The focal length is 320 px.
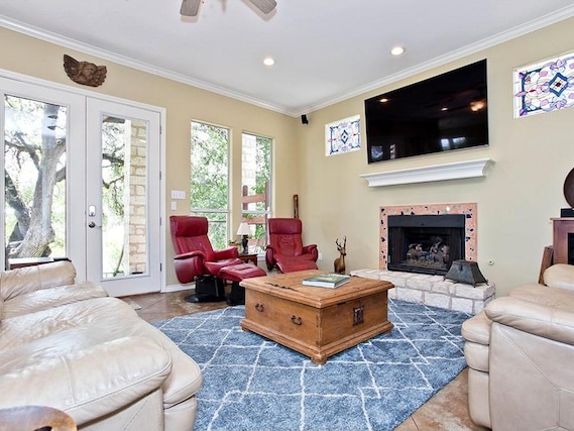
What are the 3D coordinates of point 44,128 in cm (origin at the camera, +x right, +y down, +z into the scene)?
(-262, -94, 345)

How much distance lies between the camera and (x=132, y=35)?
342 cm

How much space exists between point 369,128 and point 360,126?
262mm

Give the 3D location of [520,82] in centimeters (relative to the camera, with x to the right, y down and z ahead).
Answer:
(249, -142, 335)

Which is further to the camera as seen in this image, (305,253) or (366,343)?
(305,253)

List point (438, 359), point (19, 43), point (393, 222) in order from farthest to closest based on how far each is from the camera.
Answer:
point (393, 222) > point (19, 43) > point (438, 359)

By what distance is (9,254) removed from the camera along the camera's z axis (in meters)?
3.23

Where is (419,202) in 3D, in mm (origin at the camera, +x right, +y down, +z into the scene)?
(1742, -173, 4153)

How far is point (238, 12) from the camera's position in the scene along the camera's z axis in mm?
3018

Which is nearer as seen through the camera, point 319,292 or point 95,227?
point 319,292

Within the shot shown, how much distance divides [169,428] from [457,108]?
13.5 ft

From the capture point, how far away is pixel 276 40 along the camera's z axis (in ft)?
11.5

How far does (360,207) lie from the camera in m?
4.85

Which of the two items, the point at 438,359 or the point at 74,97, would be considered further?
the point at 74,97

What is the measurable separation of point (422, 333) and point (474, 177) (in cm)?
206

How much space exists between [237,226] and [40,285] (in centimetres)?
298

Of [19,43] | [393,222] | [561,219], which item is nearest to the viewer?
[561,219]

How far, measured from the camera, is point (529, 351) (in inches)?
45.6

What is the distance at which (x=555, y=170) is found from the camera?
10.1 ft

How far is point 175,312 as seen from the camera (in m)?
3.26

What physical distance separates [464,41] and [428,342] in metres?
3.29

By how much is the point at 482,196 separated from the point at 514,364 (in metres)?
2.88

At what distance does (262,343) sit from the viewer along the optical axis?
235 cm
